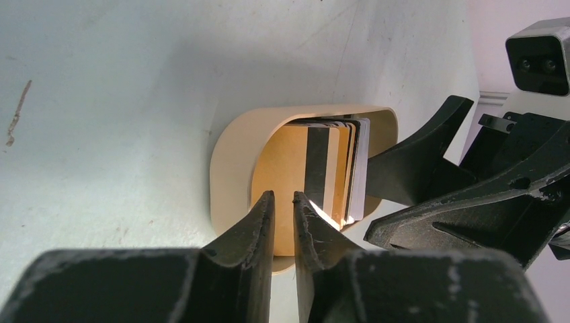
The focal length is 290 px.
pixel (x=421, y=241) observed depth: 17 cm.
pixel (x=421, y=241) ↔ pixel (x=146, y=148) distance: 16 cm.
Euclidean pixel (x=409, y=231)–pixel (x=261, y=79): 13 cm.
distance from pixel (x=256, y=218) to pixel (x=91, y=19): 10 cm.
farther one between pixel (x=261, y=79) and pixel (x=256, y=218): Pixel (x=261, y=79).
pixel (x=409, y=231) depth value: 16 cm.
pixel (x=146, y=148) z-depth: 15 cm.
